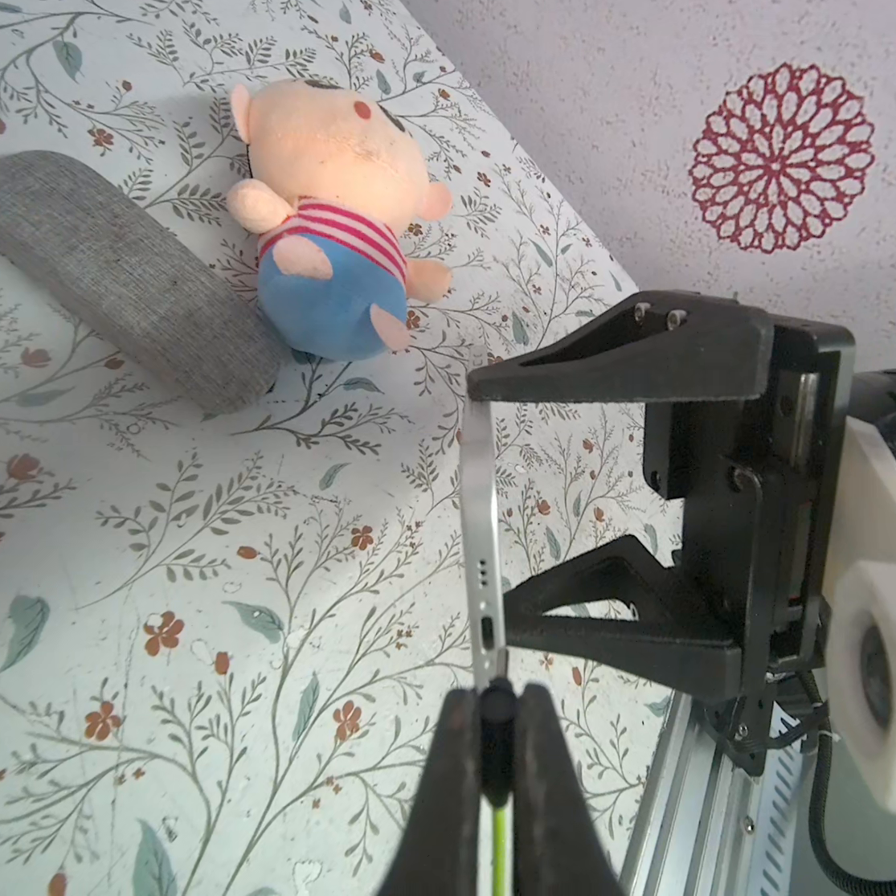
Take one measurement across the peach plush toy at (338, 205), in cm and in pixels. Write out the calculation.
Actual span ≈ 15.5 cm
Opposite edges: (337, 359), (340, 88)
Span in pixels = √((340 - 337)² + (359 - 88)²) = 271 px
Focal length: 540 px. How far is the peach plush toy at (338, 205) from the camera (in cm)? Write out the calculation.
Depth = focal length × actual span / span in pixels = 540 × 15.5 / 271 = 30.9 cm
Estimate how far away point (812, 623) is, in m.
0.162
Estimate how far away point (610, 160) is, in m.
0.647
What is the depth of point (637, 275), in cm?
69.7
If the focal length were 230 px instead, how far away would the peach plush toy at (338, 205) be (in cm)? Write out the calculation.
Depth = focal length × actual span / span in pixels = 230 × 15.5 / 271 = 13.2 cm
